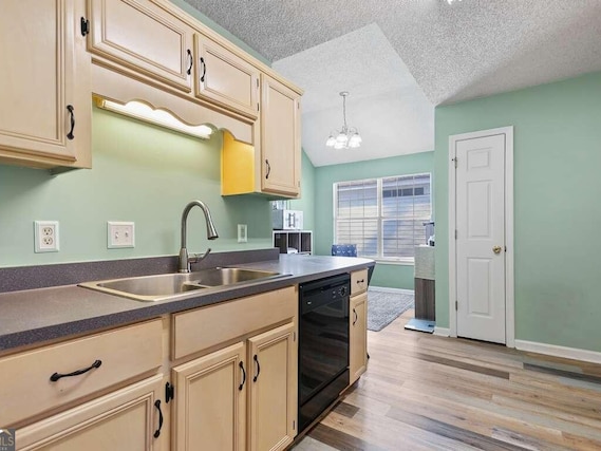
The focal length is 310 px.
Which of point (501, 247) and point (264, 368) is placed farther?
point (501, 247)

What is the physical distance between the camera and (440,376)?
2475mm

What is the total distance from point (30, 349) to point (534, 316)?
12.0ft

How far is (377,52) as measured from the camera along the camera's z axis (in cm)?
355

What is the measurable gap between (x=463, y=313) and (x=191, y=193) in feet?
9.63

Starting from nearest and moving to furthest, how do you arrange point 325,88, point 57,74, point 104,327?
1. point 104,327
2. point 57,74
3. point 325,88

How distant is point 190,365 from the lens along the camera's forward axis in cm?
108

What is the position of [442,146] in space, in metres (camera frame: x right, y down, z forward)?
(1.50, -0.84, 3.42)

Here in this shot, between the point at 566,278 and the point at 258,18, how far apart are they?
3.32m

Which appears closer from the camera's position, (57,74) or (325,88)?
(57,74)

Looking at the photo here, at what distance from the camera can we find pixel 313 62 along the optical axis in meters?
3.75

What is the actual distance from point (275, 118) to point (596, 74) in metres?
2.86

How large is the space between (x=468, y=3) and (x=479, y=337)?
2.92m

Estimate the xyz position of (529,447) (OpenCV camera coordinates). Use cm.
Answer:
(119, 115, 169)

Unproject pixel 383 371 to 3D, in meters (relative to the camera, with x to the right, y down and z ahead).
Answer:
(0.66, 1.17, 2.55)

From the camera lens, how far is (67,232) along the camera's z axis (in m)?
1.30

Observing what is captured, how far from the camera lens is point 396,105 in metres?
4.86

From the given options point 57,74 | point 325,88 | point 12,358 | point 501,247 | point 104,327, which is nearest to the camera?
point 12,358

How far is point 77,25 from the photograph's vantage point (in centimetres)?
110

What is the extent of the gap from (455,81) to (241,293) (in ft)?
9.88

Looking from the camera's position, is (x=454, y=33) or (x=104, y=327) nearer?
(x=104, y=327)

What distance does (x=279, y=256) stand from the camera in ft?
8.54

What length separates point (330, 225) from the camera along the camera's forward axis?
6.72 m
